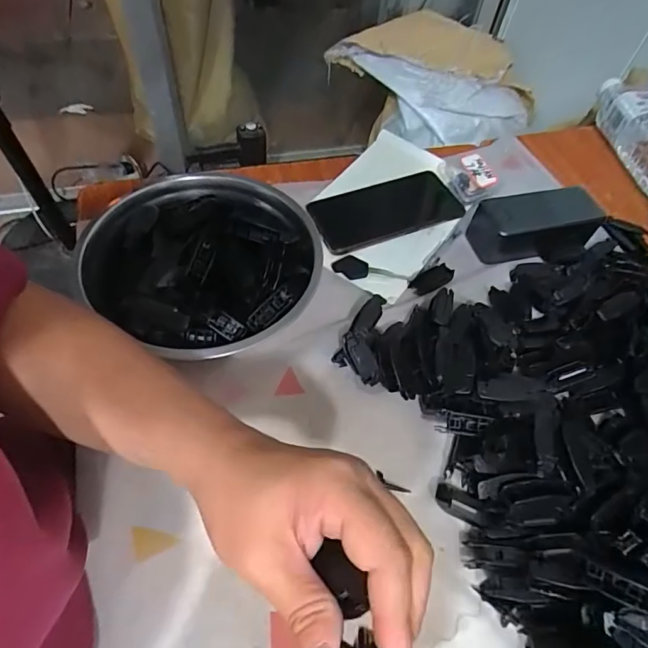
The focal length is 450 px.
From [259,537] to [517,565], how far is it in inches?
8.78

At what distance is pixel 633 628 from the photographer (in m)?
0.271

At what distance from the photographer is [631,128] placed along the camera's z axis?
0.564 m

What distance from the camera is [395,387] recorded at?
38.8 cm

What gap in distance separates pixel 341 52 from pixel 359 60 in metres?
0.048

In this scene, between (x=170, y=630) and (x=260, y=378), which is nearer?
(x=170, y=630)

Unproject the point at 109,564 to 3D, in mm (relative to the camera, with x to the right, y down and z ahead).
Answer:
(-143, 159, 302)

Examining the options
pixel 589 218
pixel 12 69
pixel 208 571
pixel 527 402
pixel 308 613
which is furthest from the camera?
pixel 12 69

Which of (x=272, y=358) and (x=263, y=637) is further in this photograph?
(x=272, y=358)

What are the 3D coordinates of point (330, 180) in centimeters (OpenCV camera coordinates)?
(0.8, -16.5, 52.4)

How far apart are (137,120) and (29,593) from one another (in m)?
1.343

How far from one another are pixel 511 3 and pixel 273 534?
1258mm

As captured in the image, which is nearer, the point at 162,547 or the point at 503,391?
the point at 162,547

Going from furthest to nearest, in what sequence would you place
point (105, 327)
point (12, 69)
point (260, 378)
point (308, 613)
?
1. point (12, 69)
2. point (260, 378)
3. point (105, 327)
4. point (308, 613)

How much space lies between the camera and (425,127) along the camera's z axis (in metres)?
1.064

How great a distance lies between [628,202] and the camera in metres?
0.548

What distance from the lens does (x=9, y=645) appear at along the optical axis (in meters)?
0.185

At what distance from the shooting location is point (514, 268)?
0.474m

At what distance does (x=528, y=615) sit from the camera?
301 mm

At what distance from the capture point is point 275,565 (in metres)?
0.177

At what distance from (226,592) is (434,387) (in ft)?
0.693

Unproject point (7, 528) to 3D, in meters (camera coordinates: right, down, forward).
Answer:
(-0.133, 0.086, 0.191)

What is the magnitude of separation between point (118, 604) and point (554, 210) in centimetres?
49.9
